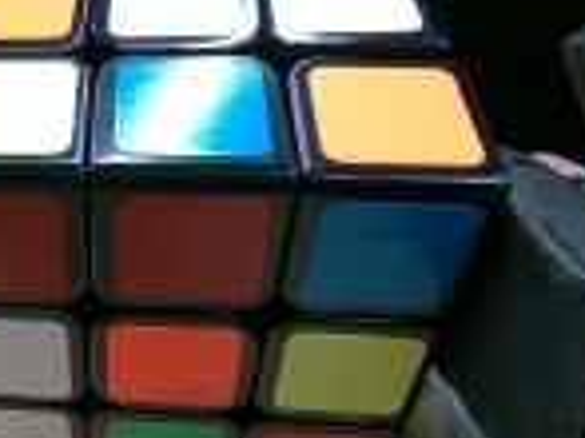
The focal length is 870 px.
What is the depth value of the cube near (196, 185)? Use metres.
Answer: 0.084 metres
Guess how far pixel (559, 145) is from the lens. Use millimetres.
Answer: 1158 millimetres
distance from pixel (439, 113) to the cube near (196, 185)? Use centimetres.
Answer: 2.7 centimetres
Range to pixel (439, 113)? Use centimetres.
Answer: 9.5 centimetres
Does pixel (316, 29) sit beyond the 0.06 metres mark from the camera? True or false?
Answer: True
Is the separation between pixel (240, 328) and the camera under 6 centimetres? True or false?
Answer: False
